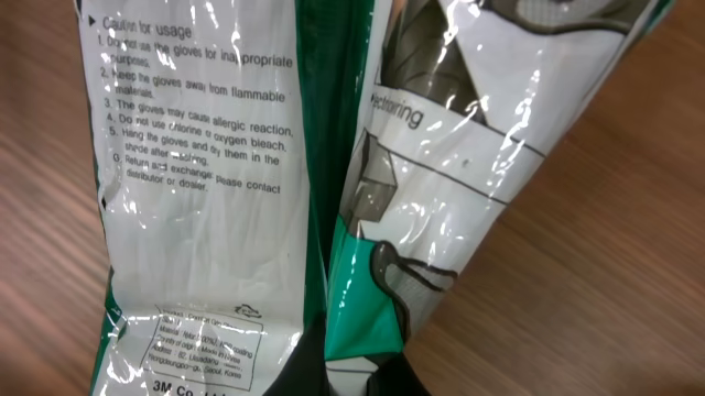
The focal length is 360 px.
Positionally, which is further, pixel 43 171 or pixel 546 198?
pixel 43 171

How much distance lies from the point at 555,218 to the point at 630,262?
0.145 feet

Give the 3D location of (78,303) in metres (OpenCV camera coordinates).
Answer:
(-0.162, 0.064, 0.212)

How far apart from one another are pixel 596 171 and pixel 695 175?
4.8 cm

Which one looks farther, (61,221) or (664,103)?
(61,221)

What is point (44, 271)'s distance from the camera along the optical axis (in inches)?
8.41

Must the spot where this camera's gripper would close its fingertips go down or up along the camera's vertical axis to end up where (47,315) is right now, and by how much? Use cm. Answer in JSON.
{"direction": "down", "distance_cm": 3.7}

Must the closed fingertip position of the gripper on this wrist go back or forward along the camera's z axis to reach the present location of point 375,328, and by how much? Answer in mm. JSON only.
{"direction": "back", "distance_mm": 26}

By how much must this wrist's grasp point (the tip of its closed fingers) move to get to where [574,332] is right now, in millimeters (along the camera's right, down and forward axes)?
(119, 37, 92)

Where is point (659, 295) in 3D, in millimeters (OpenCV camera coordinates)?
(160, 51, 183)

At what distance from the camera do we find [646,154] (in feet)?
0.596

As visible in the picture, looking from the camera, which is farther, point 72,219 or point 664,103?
point 72,219

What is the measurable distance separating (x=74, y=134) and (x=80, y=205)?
0.138 feet

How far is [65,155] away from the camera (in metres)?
0.210

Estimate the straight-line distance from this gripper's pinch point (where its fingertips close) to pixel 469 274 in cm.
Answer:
11.6

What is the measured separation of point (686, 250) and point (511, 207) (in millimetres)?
90

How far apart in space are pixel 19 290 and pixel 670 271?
36.8cm

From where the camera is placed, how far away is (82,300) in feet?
0.695

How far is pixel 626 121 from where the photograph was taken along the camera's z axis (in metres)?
0.182

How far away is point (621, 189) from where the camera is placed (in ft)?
0.600

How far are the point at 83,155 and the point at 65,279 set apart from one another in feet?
0.248

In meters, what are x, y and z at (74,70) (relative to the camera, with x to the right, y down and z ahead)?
(-0.162, -0.074, 0.208)

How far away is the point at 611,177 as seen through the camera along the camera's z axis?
18.3cm

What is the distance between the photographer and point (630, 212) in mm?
183

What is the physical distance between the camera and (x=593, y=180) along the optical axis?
0.184 meters
